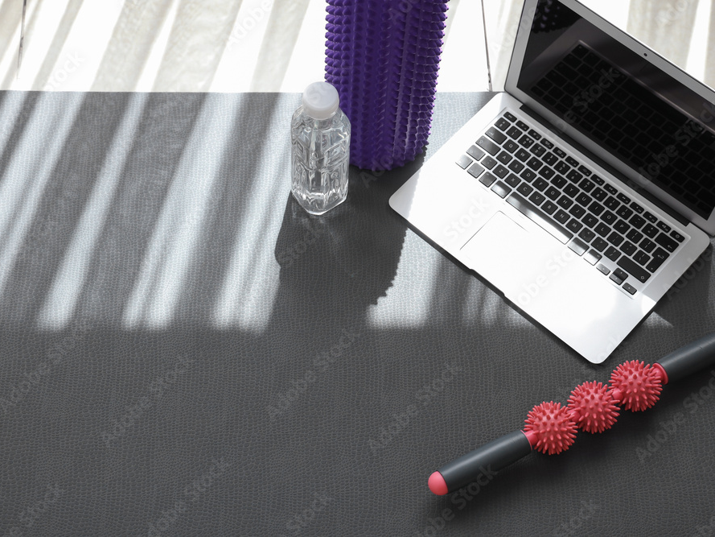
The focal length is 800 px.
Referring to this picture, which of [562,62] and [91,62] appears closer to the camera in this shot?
[562,62]

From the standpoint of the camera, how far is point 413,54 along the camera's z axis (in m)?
1.01

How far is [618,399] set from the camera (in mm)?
1012

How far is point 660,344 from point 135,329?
70 centimetres

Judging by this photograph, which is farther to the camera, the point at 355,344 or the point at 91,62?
the point at 91,62

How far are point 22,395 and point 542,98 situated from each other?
2.71 feet

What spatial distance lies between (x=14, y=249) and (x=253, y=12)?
0.63 m

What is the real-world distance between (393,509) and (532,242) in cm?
41

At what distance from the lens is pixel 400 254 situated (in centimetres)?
112

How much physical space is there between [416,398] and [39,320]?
20.0 inches

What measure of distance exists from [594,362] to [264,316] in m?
0.44

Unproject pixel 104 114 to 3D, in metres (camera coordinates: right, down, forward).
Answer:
(-0.38, -0.23, 1.20)

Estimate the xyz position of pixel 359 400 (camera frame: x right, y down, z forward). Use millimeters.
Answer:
(3, 169, 1026)

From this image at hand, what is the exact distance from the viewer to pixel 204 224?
3.71 ft

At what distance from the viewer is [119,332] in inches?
41.5

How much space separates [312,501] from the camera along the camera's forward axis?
0.97 m

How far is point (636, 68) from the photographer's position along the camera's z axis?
103 centimetres

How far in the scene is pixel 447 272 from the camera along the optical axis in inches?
43.6

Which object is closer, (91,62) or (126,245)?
(126,245)

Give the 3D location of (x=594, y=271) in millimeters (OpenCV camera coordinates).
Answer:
(324, 4, 1095)

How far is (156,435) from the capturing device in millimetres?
998
